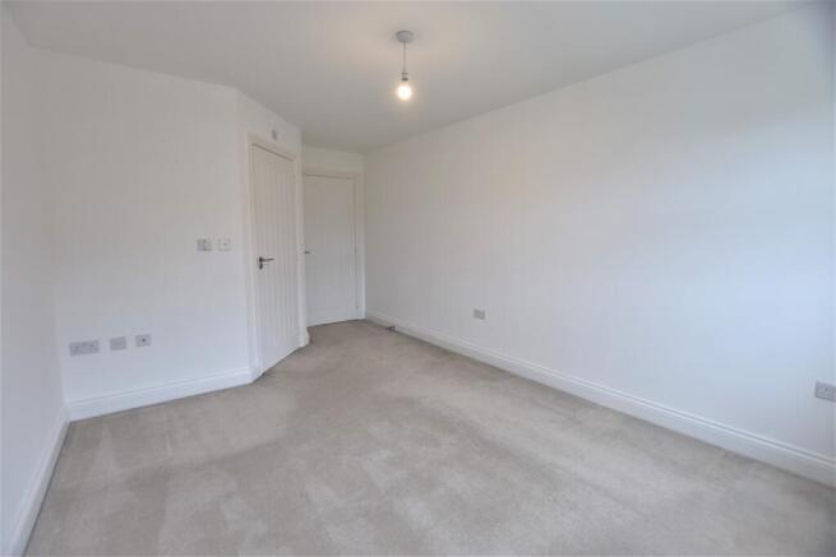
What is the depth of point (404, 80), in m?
1.936
